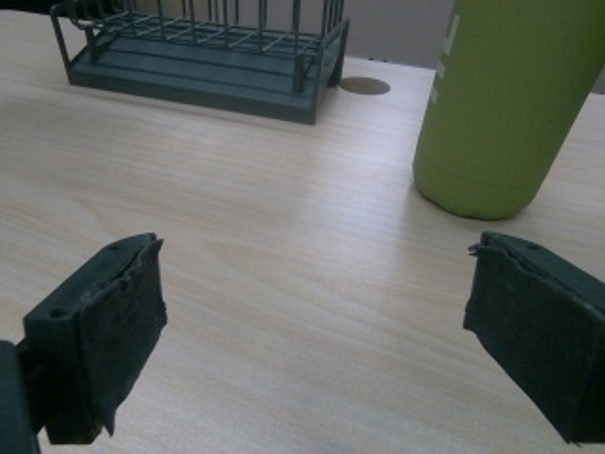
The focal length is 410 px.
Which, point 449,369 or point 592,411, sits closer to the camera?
point 592,411

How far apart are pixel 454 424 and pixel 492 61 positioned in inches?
5.96

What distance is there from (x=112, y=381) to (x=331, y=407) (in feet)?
0.302

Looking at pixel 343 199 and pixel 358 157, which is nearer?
pixel 343 199

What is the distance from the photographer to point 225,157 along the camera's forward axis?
271 mm

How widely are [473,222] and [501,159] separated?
1.59 inches

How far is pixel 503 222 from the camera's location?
23.8cm

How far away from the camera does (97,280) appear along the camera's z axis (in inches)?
2.80

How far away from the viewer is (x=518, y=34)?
17.7 cm

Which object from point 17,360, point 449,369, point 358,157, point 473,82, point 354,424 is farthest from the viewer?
point 358,157

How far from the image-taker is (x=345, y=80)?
0.404 metres

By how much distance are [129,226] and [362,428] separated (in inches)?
5.82

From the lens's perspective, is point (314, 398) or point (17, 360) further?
point (314, 398)

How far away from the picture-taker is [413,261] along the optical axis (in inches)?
8.11

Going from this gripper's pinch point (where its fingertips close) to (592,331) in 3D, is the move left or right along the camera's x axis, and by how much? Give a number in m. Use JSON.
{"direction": "right", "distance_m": 0.043}

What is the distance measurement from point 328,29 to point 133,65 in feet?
0.548

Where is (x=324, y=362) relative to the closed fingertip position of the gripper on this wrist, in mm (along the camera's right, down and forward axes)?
(6, 45, 45)

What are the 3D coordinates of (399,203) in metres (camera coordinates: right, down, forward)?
(0.057, -0.014, 0.245)

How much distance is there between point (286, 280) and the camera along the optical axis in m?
0.189

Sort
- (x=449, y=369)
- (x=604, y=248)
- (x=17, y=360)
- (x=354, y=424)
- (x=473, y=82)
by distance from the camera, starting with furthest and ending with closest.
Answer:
(x=604, y=248) > (x=473, y=82) > (x=449, y=369) > (x=354, y=424) > (x=17, y=360)

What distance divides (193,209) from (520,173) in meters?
0.173

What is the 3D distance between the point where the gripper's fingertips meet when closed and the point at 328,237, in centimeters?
10.3

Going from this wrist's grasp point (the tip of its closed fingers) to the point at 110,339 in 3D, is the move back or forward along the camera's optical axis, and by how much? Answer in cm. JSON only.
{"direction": "back", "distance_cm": 4.3}

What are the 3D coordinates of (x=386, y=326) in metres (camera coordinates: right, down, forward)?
(0.035, 0.041, 0.173)

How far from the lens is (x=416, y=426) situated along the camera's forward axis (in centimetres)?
14.1

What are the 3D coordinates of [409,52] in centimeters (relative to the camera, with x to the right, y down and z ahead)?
(38.2, -63.0, 149.8)

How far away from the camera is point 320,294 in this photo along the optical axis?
0.185 meters
